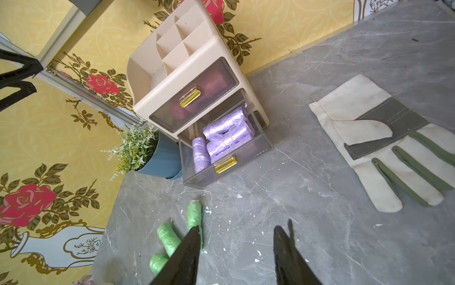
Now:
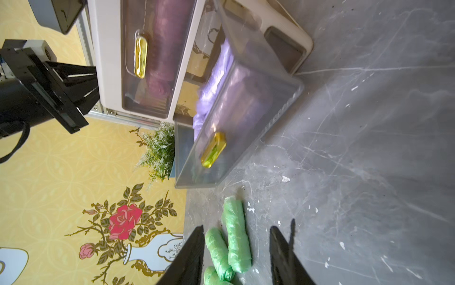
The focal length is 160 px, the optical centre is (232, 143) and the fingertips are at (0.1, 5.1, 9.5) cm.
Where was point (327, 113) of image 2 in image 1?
[269, 169]
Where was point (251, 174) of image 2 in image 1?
[213, 188]
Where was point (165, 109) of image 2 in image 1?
[173, 125]
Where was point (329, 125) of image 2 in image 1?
[269, 175]
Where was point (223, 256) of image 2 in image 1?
[177, 243]
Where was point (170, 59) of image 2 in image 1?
[202, 104]
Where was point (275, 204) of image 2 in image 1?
[229, 210]
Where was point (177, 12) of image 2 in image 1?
[221, 87]
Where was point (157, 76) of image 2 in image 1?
[187, 108]
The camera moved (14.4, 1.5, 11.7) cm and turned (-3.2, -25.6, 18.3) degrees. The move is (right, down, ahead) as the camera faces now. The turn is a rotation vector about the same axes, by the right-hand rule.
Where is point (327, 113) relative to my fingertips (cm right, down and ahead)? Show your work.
In image 1: (269, 169)
Lens distortion: small
Without the rotation = (269, 169) rotated by (3.2, 25.6, -18.3) degrees = (365, 136)
Shift in x = 365 - 327 = 38 px
Pixels from centre = 365 - 232 = 133 px
Depth = (focal length · move right - pixels from centre · move ahead) / shift = (160 · 14.4 - 133 · 11.7) / 38 = (2304 - 1556.1) / 38 = 747.9 / 38 = 19.7 cm
Right of the camera ≈ 11.6 cm
Down from the camera ≈ -3.3 cm
Offset = (right, down, depth) - fingertips = (11.6, -3.3, 19.7) - (0.1, 5.1, 9.5) = (11.5, -8.4, 10.2) cm
Would the fingertips close on that exact spot? no
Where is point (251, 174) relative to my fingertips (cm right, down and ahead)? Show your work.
In image 1: (213, 188)
Lens distortion: small
Without the rotation = (213, 188) rotated by (3.2, 25.6, -18.3) degrees = (300, 173)
Shift in x = 300 - 251 = 49 px
Pixels from centre = 300 - 232 = 68 px
Depth = (focal length · move right - pixels from centre · move ahead) / shift = (160 · 14.4 - 68 · 11.7) / 49 = (2304 - 795.6) / 49 = 1508.4 / 49 = 30.8 cm
Right of the camera ≈ 3.6 cm
Down from the camera ≈ 5.6 cm
Offset = (right, down, depth) - fingertips = (3.6, 5.6, 30.8) - (0.1, 5.1, 9.5) = (3.5, 0.5, 21.3) cm
Would the fingertips close on that exact spot? no
